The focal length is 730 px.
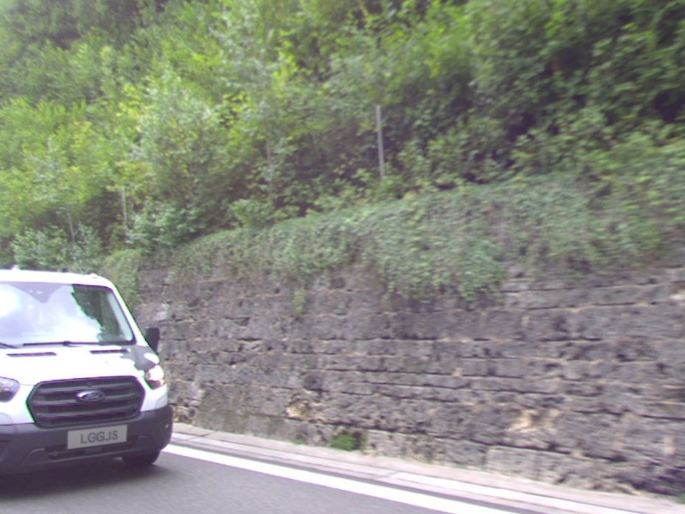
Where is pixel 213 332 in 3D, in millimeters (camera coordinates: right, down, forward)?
(-1904, 1123, 11473)

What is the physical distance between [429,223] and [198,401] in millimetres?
4828

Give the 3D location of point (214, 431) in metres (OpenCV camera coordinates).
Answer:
(-1.74, 2.38, 10.47)

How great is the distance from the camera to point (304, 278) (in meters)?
10.0

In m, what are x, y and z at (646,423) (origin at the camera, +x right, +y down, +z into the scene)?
(2.48, 1.32, 5.57)

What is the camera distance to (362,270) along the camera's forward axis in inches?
360

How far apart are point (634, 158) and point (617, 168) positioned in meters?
0.18

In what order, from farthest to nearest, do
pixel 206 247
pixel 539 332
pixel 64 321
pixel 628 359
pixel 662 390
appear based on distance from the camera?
pixel 206 247, pixel 64 321, pixel 539 332, pixel 628 359, pixel 662 390

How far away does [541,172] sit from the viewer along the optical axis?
306 inches

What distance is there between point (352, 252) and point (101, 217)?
30.6 ft

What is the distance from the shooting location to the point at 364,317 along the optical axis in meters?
8.86

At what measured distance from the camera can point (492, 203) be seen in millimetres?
7716

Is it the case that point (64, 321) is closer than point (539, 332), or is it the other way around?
point (539, 332)

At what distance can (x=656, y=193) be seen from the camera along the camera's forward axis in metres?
6.12

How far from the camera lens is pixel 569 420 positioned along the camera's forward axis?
243 inches

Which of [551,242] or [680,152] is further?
[551,242]

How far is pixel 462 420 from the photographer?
715 cm

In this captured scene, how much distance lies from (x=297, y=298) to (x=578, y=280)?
4485 mm

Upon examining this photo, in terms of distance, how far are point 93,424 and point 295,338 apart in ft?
8.40

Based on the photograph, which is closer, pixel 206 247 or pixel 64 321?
pixel 64 321

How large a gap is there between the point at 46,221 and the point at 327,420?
12566 mm

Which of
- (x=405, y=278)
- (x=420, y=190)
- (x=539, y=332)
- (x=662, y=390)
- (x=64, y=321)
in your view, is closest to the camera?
(x=662, y=390)

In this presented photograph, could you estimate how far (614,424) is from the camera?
5803mm
